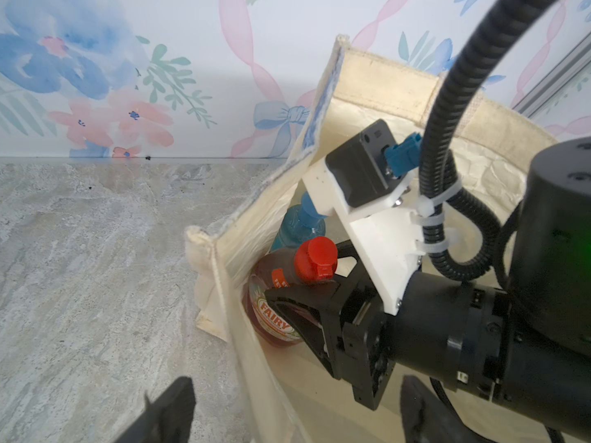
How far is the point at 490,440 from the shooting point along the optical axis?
219 millimetres

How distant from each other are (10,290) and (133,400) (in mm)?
176

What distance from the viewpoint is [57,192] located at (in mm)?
366

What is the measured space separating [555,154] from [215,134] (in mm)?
435

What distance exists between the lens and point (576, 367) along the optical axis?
0.110 metres

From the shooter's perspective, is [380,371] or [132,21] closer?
[380,371]

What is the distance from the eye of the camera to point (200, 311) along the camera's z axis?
1.113 ft

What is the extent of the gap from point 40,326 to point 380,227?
0.361 m

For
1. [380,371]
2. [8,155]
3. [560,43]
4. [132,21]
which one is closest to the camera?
[380,371]

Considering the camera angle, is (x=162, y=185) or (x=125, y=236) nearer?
(x=125, y=236)

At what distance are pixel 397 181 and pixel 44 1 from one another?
37.5 centimetres

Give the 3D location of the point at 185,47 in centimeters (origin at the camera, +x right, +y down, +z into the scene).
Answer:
(-13.4, -19.9, 34.5)

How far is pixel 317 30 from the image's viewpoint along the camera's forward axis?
0.373m

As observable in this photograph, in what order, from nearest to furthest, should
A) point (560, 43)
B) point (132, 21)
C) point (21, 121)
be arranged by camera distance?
point (132, 21) < point (21, 121) < point (560, 43)

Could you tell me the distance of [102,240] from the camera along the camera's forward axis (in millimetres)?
351

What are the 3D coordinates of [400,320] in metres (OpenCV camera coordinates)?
(0.061, 0.054, 0.157)

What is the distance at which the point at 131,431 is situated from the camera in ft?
0.222

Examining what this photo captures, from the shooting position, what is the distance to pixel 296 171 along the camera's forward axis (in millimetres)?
129

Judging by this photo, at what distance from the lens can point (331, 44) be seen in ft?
1.289

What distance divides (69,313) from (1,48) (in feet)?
0.889

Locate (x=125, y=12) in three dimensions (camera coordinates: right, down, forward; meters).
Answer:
(-0.180, -0.209, 0.303)

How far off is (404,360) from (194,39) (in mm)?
385
